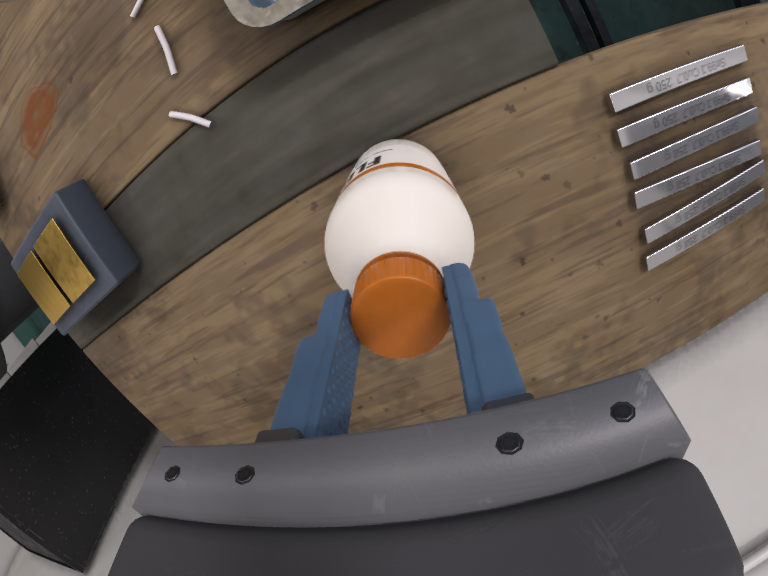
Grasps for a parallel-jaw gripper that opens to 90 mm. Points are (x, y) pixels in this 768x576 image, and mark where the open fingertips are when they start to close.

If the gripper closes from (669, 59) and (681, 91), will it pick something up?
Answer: Yes

